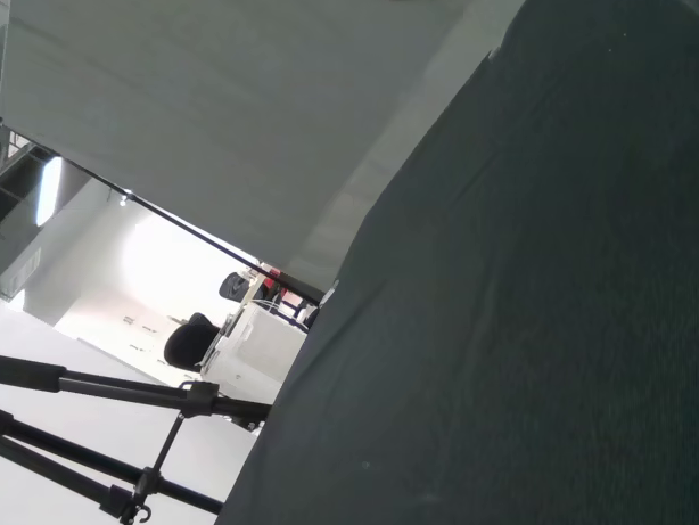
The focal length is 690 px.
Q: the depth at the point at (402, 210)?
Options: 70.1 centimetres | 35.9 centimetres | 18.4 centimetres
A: 70.1 centimetres
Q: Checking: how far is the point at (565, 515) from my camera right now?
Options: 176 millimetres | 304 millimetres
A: 176 millimetres
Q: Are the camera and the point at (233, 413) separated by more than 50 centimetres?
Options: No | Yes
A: Yes
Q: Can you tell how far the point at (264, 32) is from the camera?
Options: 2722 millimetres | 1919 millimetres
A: 1919 millimetres
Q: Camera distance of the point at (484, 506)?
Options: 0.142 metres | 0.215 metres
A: 0.215 metres
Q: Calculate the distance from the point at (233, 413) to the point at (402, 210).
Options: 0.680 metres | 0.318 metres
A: 0.318 metres
